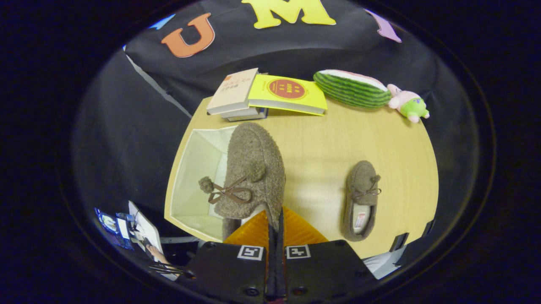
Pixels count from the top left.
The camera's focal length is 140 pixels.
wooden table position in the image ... [321, 143]
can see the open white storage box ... Yep.
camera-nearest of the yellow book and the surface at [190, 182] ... The surface at [190, 182].
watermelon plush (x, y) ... [351, 88]
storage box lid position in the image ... No storage box lid in this image.
